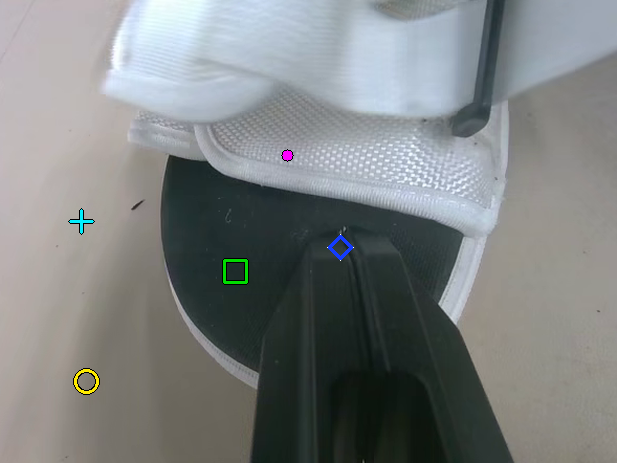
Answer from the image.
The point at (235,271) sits 10 centimeters from the camera.
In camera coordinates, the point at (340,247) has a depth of 8 centimeters.
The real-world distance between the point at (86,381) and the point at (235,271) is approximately 7 centimeters.
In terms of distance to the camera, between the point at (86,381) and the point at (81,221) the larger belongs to the point at (81,221).
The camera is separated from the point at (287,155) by 9 centimeters.
